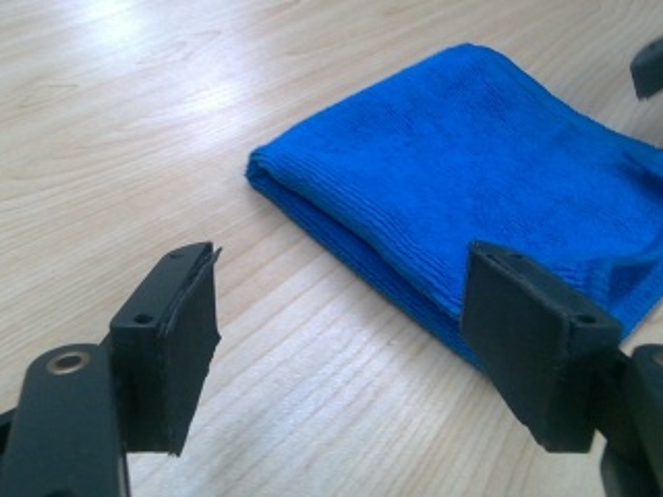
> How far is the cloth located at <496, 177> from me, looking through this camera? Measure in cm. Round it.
21
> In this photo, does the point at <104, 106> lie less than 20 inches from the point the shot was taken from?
Yep.
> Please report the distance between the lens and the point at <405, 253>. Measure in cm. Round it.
17
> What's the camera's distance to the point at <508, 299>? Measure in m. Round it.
0.09
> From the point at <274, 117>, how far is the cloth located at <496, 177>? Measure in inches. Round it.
5
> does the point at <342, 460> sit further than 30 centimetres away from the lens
Nope.
